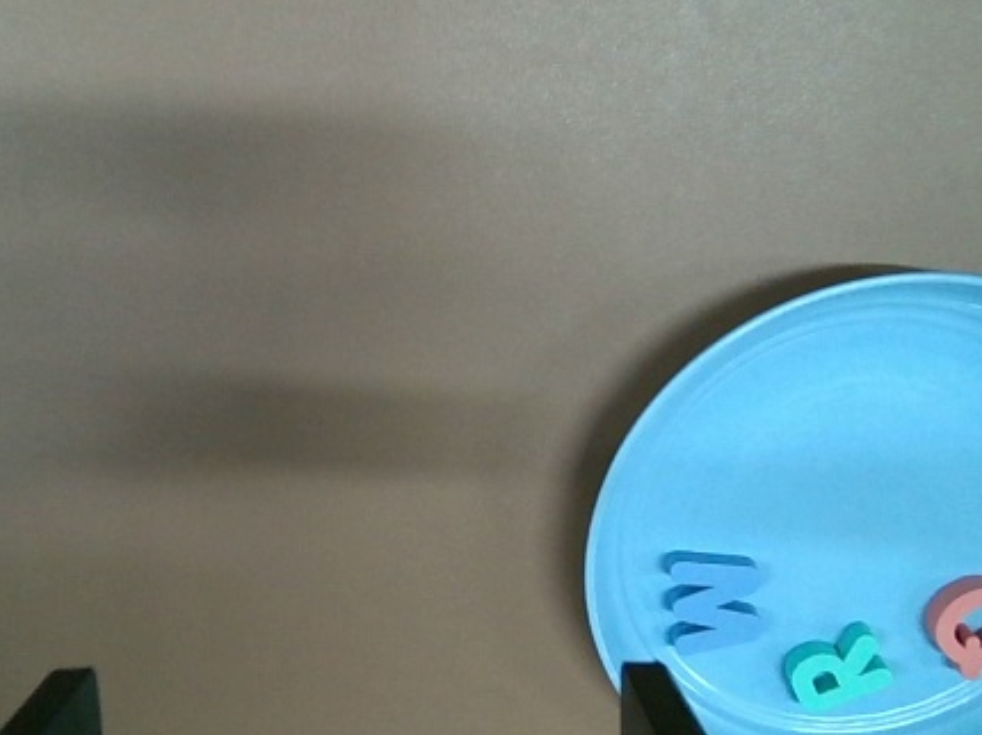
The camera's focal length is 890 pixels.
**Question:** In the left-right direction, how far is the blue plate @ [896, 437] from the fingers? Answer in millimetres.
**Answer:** Right 173 mm.

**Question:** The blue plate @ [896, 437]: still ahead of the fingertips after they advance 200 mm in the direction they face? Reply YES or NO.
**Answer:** NO.

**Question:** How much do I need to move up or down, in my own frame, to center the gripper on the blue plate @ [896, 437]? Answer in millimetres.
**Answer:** Up 16 mm.

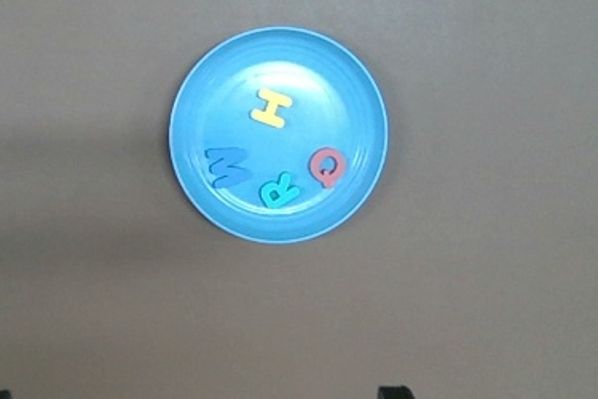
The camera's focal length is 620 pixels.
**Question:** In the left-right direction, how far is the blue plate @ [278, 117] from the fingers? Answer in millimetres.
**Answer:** Right 52 mm.

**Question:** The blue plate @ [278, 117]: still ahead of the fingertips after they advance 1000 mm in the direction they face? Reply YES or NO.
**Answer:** NO.

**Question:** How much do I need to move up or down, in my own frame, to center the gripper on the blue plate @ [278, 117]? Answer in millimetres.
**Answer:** Up 62 mm.

